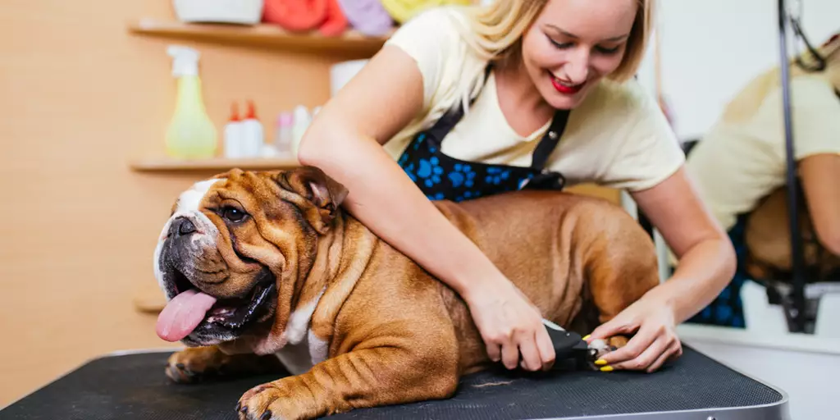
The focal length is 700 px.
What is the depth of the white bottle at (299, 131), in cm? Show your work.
Edge pixels: (300, 104), (296, 154)
Real span: about 20.8 cm
Apparent span = sqrt((300 - 296)^2 + (154 - 104)^2) = 50 px
Depth = focal length * real span / apparent span = 700 * 20.8 / 50 = 291.2 cm
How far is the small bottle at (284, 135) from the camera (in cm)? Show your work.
Edge pixels: (284, 111), (282, 154)
Real span: about 18.5 cm
Apparent span = sqrt((284 - 282)^2 + (154 - 111)^2) = 43 px
Depth = focal length * real span / apparent span = 700 * 18.5 / 43 = 301.2 cm
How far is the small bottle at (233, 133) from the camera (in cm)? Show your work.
Edge pixels: (233, 102), (234, 159)
Real span: about 23.6 cm
Apparent span = sqrt((234 - 233)^2 + (159 - 102)^2) = 57 px
Depth = focal length * real span / apparent span = 700 * 23.6 / 57 = 289.8 cm
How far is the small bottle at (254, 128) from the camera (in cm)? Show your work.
Edge pixels: (252, 100), (252, 157)
Real span: about 23.6 cm
Apparent span = 157 - 100 = 57 px
Depth = focal length * real span / apparent span = 700 * 23.6 / 57 = 289.8 cm
